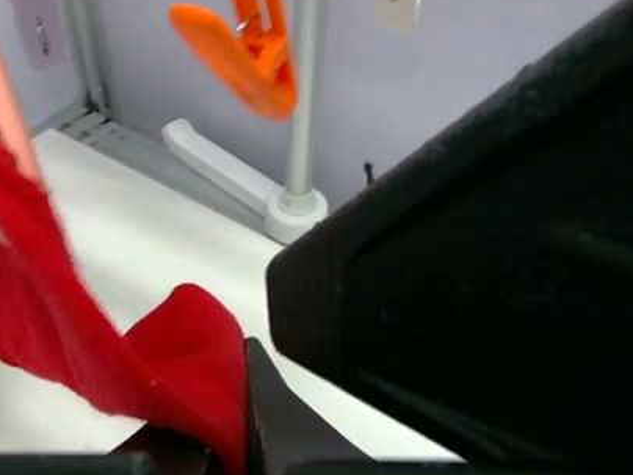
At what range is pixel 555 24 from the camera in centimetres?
44.0

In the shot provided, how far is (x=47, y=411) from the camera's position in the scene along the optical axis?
40.5 cm

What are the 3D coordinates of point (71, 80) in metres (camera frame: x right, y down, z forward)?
(-0.282, -0.180, 0.694)

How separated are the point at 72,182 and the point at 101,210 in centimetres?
5.5

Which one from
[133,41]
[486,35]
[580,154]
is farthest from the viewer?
[133,41]

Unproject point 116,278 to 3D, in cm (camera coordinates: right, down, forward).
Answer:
(-16.7, 3.4, 50.1)

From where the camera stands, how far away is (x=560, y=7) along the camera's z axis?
17.04 inches

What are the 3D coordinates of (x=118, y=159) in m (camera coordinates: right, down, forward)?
(-0.210, -0.083, 0.640)

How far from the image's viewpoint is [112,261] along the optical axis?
1.687 ft

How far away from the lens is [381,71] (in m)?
0.523

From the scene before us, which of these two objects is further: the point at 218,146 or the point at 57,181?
the point at 218,146

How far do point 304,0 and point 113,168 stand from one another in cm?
27.2

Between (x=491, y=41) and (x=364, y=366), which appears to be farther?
(x=491, y=41)

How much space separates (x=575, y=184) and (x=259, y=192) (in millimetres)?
554

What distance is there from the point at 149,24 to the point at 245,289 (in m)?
0.307

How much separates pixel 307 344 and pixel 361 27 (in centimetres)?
48.6

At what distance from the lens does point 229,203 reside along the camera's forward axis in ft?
1.945

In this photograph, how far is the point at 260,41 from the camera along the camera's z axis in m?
0.170

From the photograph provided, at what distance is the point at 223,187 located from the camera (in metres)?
0.610

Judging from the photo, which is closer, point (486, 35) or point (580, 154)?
point (580, 154)

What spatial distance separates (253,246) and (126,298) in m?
0.120

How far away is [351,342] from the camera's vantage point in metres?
0.057

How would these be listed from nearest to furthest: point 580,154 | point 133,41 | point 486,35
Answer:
point 580,154
point 486,35
point 133,41
